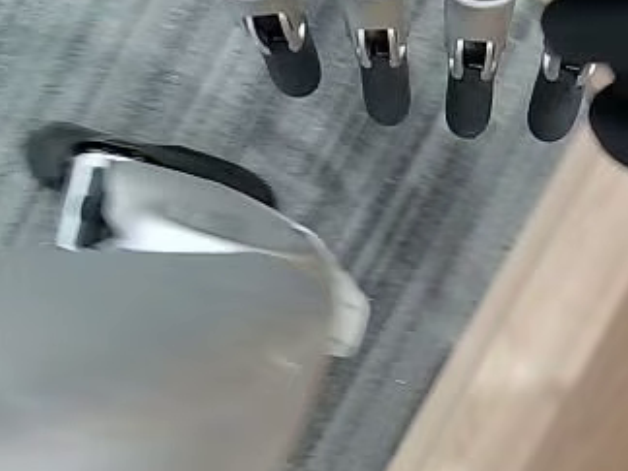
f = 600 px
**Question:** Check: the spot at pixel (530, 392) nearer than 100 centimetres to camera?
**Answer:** yes

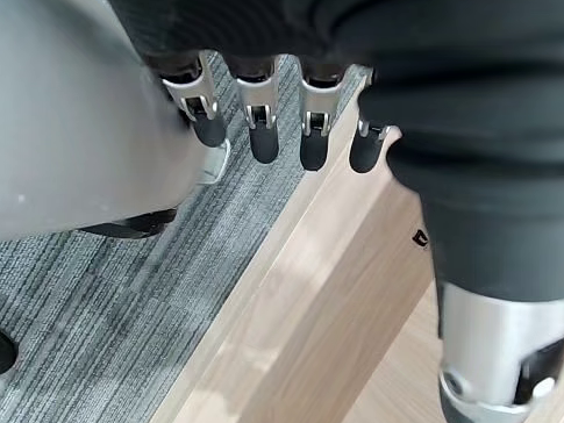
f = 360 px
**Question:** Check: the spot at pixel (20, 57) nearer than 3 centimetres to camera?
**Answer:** no

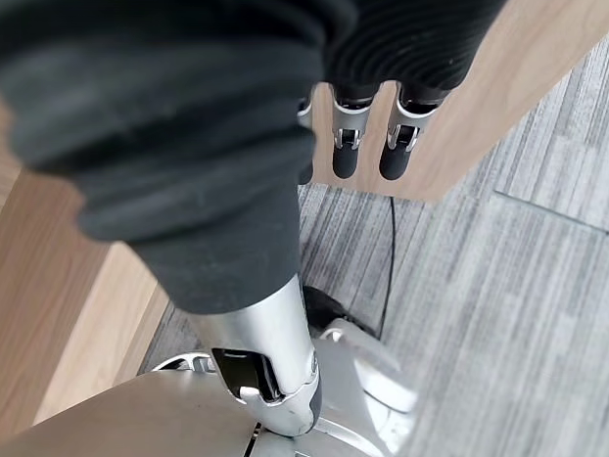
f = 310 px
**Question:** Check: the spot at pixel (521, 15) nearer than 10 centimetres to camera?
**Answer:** no

